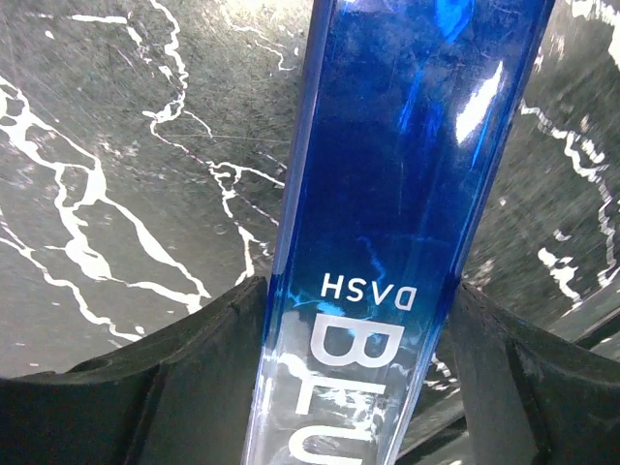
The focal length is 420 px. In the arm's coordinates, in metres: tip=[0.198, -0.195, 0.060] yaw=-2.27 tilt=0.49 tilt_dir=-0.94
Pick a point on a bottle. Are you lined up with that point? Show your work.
Bottle: pixel (418, 68)
Spot straight below the gripper: (356, 286)
Error right in the image ≈ 0.013 m
Error up in the image ≈ 0.072 m
Image right, in the arm's axes = (cos(yaw), sin(yaw)) = (cos(-2.27), sin(-2.27)) = (-0.644, -0.765)
Image up, in the arm's axes = (-sin(yaw), cos(yaw)) = (0.765, -0.644)
Move = error right * image right + error up * image up = 0.013 * (-0.644, -0.765) + 0.072 * (0.765, -0.644) = (0.047, -0.056) m
New position = tip + move = (0.198, -0.195) + (0.047, -0.056) = (0.245, -0.251) m
Distance to move = sqrt(0.047^2 + (-0.056)^2) = 0.073 m
Lined up (within 0.02 m)? 0.073 >= 0.02, so no
